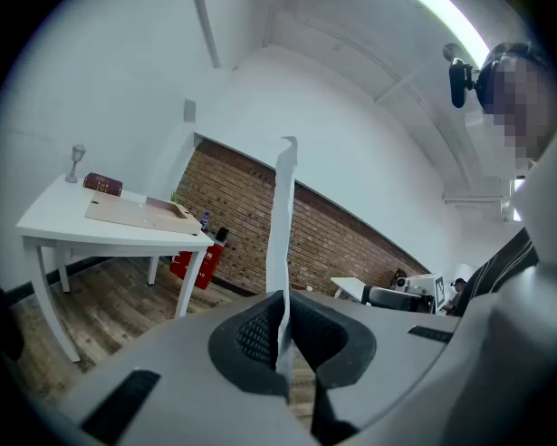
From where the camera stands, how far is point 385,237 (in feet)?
4.82

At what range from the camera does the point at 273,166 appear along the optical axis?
1.23 metres

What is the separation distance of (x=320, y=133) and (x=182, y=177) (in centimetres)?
149.8

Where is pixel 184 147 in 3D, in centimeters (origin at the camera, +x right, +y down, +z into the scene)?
(-92.4, -74.2, 110.0)

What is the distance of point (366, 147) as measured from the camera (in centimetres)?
124.2

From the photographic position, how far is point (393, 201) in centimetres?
138.4

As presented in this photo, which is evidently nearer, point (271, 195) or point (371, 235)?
point (271, 195)

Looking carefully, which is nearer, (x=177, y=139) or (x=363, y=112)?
(x=177, y=139)

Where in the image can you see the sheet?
[283,221]

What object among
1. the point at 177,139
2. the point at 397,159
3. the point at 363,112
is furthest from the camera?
the point at 397,159

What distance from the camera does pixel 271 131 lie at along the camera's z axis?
1.17 meters

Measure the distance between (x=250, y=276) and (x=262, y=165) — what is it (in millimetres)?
1208

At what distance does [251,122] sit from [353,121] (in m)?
1.09

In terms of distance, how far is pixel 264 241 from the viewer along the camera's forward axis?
1444 millimetres

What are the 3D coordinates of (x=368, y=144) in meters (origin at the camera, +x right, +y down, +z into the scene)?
(0.990, -0.881, 1.237)

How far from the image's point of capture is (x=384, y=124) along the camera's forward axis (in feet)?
3.92

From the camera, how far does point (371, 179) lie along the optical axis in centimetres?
131.7

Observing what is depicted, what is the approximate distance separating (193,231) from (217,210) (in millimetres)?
762
